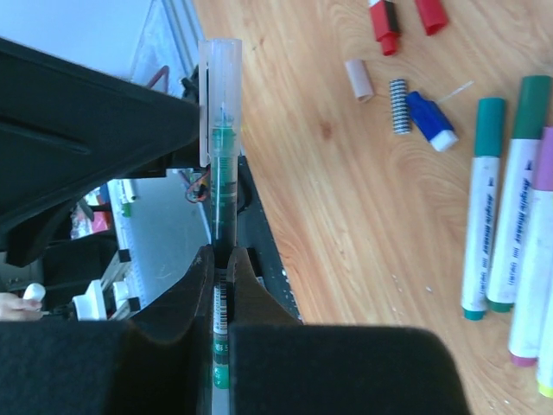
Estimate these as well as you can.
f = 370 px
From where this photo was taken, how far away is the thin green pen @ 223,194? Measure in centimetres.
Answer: 13.3 cm
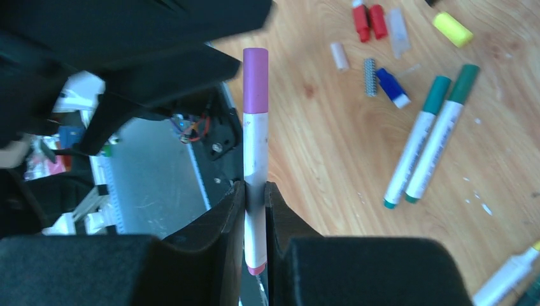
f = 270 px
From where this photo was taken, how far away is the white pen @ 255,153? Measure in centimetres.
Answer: 13.7 cm
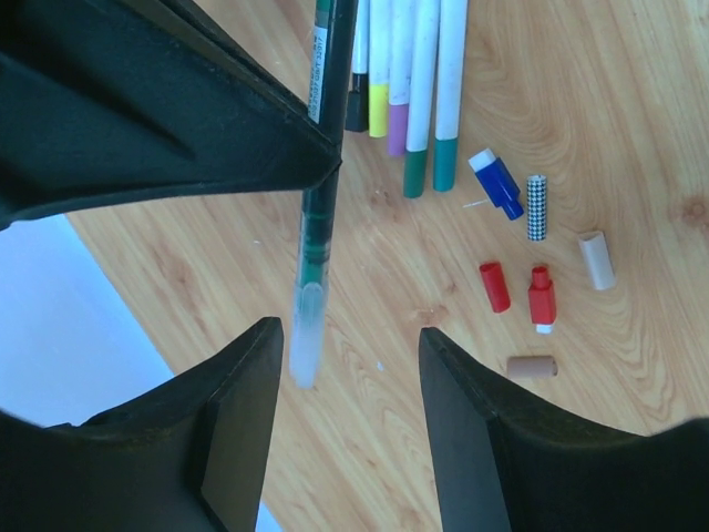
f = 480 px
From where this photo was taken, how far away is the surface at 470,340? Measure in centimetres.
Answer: 33.3 cm
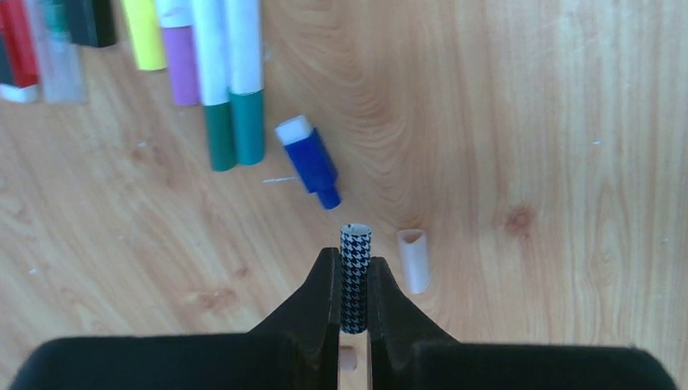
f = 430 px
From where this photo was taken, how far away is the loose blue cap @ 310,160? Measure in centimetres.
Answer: 17.5 cm
